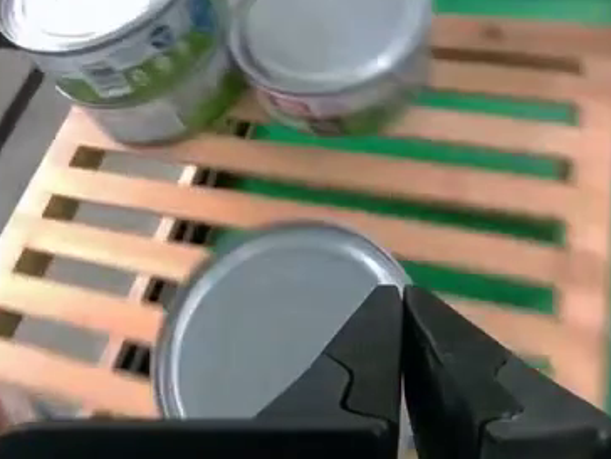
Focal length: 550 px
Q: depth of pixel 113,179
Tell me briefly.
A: The distance from the camera to pixel 113,179 is 9.7 inches.
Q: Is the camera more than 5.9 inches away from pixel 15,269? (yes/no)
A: Yes
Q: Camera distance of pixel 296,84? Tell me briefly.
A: Measured from the camera, pixel 296,84 is 8.0 inches away.
